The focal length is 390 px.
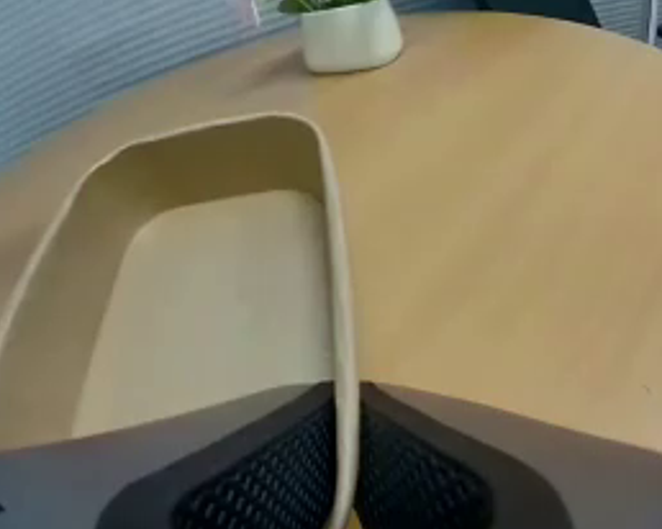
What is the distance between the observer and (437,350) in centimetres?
16.0

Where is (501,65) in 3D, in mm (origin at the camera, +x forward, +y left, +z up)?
(341, -176, 201)

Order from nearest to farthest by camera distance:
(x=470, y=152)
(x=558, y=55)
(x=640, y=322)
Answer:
(x=640, y=322) → (x=470, y=152) → (x=558, y=55)

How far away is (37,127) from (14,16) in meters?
0.26

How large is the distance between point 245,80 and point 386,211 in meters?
0.39

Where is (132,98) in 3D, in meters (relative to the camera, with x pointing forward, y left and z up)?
(0.619, 0.365, 0.285)

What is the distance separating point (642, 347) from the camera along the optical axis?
0.13m

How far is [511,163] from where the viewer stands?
229 millimetres

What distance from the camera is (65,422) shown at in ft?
0.44

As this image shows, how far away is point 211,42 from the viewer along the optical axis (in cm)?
72.3

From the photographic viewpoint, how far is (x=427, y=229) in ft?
0.69

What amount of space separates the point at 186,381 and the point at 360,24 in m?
0.40

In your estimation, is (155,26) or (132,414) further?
(155,26)

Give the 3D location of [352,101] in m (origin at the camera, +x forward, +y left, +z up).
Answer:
(0.359, -0.020, 0.160)

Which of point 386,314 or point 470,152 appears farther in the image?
point 470,152

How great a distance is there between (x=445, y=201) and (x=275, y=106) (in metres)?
0.26

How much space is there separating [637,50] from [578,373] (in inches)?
15.15

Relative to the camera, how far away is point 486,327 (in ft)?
0.52

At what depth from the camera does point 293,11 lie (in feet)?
1.29

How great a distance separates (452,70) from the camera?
35.8 centimetres

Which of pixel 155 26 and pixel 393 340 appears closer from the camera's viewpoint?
pixel 393 340

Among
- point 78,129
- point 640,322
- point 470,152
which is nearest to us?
point 640,322

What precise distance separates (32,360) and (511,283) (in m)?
0.20
